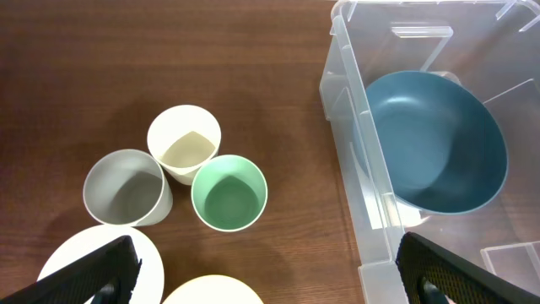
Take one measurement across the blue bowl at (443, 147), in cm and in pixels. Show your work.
True size: about 19.5 cm
Edge pixels: (422, 72), (462, 212)
Size in the image = sqrt((462 - 422)^2 + (212 - 72)^2) = 146 px
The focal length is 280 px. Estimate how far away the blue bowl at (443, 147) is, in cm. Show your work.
Distance = focal length * true size / size in the image = 280 * 19.5 / 146 = 37.4 cm
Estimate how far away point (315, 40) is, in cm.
47.5
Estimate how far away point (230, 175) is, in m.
0.331
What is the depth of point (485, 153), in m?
0.363
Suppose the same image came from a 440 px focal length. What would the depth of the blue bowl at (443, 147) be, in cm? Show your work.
Distance = focal length * true size / size in the image = 440 * 19.5 / 146 = 58.8 cm
